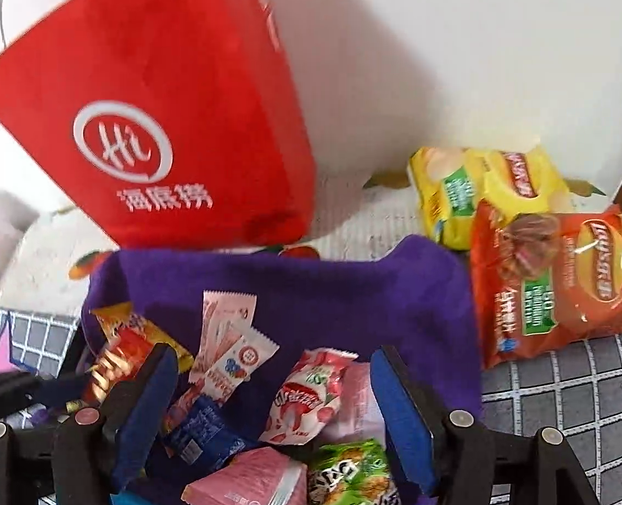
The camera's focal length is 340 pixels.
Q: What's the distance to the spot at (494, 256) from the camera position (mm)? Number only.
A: 221
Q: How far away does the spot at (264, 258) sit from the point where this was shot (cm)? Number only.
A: 27.6
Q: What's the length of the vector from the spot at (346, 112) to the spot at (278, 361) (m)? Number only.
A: 0.244
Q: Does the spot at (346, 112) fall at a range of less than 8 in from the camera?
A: no
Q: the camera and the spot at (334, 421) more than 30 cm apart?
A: no
